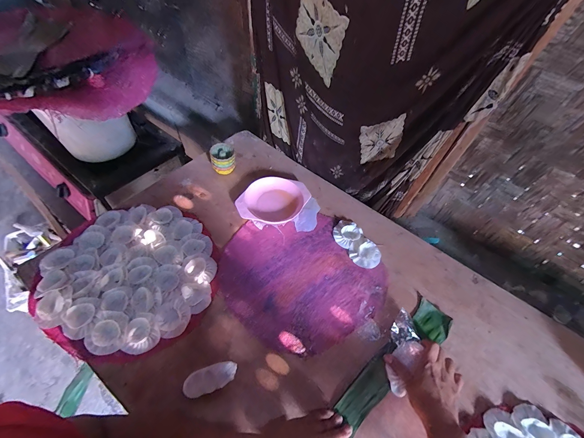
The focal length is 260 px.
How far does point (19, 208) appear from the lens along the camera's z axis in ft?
5.65

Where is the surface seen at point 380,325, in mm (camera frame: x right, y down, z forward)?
(180, 217, 526)

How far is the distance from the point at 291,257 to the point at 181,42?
3.285ft

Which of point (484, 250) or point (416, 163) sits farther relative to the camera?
point (484, 250)

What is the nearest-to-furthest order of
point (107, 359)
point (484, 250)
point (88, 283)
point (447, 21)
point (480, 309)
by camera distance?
point (447, 21) → point (107, 359) → point (88, 283) → point (480, 309) → point (484, 250)

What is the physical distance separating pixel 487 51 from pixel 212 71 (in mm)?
936

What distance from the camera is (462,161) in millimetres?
648

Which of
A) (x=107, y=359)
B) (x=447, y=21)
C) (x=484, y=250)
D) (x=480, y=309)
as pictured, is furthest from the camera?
(x=484, y=250)

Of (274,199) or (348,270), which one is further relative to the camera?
(274,199)

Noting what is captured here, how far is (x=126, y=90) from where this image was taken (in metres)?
0.61

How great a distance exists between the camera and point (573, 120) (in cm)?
47.8

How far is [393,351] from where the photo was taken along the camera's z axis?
49.7 centimetres

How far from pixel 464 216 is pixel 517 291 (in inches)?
9.04

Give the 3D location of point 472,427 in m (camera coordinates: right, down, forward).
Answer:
(0.305, 0.353, 0.439)

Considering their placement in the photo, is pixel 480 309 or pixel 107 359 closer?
pixel 107 359

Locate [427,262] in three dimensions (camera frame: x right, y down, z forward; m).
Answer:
(0.323, 0.105, 0.619)

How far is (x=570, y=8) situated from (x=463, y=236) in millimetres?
552

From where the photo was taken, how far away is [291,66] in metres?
0.61

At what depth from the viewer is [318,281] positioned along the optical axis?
1.876 feet

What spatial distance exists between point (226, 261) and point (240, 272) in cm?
4.2

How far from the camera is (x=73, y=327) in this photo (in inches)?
18.25

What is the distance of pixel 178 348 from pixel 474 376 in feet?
1.81

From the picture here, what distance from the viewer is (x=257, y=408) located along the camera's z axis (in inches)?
17.27
